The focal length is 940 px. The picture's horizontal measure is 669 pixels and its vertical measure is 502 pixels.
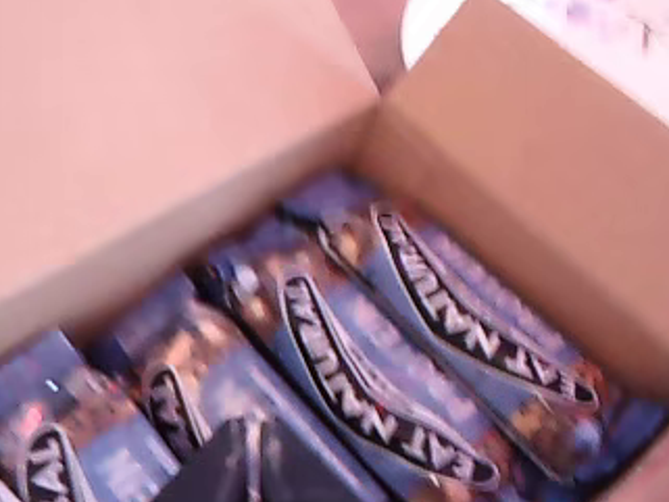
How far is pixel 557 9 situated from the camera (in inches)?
19.99

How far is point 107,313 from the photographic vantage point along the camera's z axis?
0.310m

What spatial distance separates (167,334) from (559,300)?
0.129 m

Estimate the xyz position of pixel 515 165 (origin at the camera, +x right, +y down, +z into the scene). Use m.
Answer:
(0.058, -0.028, 0.314)

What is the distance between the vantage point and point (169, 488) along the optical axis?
0.349 ft

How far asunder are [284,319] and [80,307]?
6.7cm

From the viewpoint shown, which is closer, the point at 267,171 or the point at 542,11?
the point at 267,171

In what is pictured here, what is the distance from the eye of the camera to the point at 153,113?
284mm

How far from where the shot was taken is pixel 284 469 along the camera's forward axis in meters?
0.112

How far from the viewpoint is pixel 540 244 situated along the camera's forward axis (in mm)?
314

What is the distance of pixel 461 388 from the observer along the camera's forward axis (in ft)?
1.005

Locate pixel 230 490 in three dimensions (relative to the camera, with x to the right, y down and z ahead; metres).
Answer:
(-0.012, 0.028, 0.108)

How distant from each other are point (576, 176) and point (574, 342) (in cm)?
5.7

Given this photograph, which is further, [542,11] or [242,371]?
[542,11]

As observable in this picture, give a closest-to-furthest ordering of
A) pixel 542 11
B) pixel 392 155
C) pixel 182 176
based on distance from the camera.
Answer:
pixel 182 176
pixel 392 155
pixel 542 11

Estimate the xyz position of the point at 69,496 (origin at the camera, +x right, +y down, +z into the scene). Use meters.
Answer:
(-0.072, 0.067, 0.252)

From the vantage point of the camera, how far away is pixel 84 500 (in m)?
0.252

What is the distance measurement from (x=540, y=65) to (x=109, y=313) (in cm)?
16.2

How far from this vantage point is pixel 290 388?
304 mm

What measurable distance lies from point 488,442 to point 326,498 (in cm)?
20.1

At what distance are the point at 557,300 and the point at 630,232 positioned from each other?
3.4 centimetres

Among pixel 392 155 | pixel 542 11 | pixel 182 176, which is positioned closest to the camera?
pixel 182 176

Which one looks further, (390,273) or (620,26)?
(620,26)
